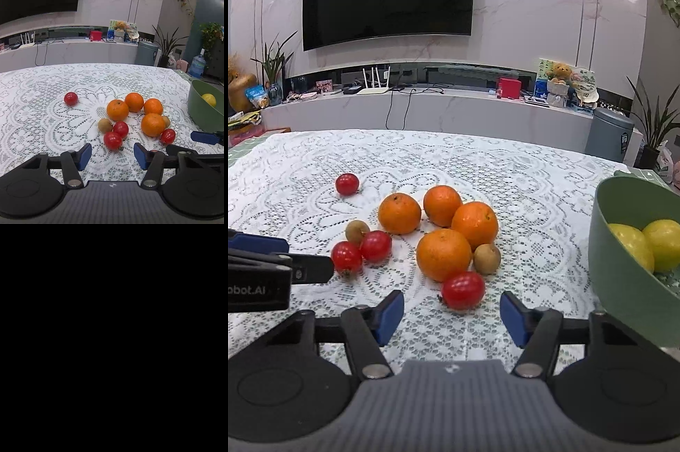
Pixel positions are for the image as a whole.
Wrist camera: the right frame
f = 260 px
> is point 407,42 closer than 3000 millimetres to the camera
Answer yes or no.
yes
> Depth reading at point 389,280, in mm?
226 millimetres
> What's the z-distance of the green bowl at 631,296 from the camera, in mm?
148 millimetres
> In this image, which is closer: point 556,126 or point 628,126?
point 628,126
